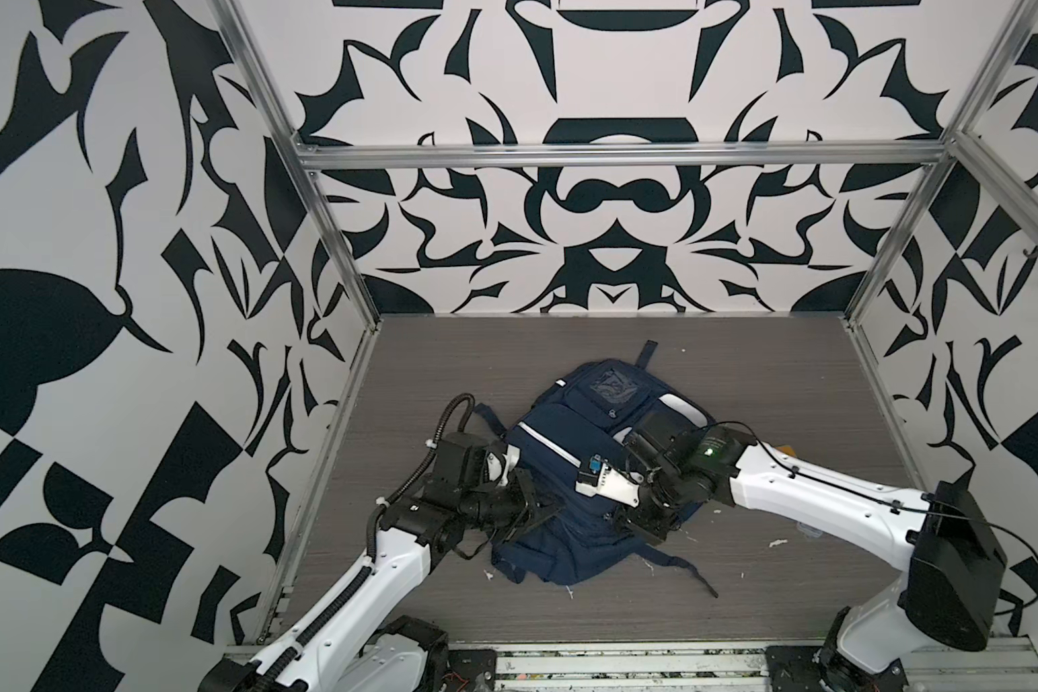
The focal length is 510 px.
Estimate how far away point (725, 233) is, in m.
1.118
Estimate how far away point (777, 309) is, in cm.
129.4
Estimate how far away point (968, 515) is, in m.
0.455
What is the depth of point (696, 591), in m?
0.843
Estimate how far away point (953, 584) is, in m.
0.425
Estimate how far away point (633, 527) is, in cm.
68.5
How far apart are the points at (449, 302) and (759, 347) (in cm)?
76.7
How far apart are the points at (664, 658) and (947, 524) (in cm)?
47.5
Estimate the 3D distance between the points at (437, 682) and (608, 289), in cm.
86.7
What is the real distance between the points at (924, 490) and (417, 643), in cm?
95.0
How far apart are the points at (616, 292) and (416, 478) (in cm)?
74.1
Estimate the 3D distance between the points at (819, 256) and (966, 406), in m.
0.433
